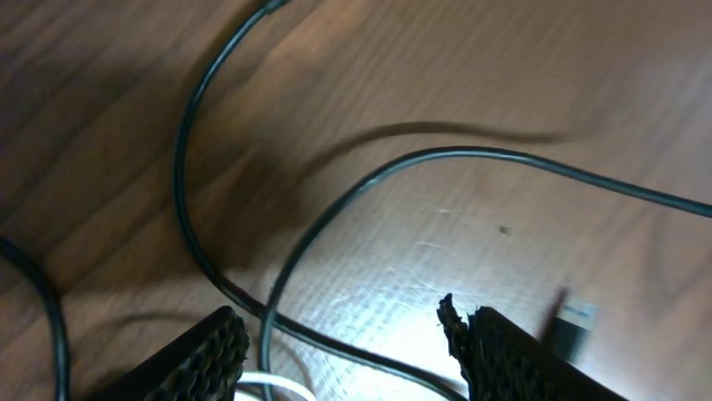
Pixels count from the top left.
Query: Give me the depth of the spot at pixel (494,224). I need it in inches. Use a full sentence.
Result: Looking through the camera, the spot at pixel (494,224) is about 6.7 in away.
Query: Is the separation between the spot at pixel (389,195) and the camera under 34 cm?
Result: yes
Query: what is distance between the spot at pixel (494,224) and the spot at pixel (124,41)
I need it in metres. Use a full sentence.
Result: A straight line from the spot at pixel (494,224) to the spot at pixel (124,41) would be 0.171 m long.
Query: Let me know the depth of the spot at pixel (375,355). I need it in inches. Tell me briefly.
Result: The spot at pixel (375,355) sits 6.2 in from the camera.
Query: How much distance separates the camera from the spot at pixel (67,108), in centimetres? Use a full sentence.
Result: In camera coordinates, the spot at pixel (67,108) has a depth of 13.0 cm.
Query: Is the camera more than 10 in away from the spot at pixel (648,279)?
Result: no
